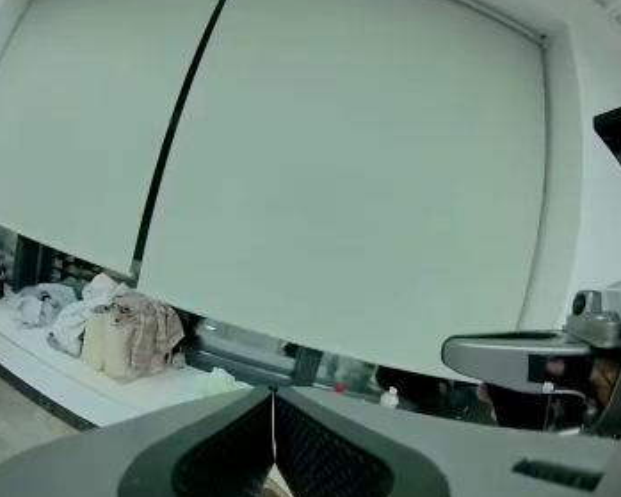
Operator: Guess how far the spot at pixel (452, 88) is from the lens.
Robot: 111.6 cm.
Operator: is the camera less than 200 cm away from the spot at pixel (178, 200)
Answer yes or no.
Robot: Yes.
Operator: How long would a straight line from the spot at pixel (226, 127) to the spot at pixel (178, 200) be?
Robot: 37.8 cm.
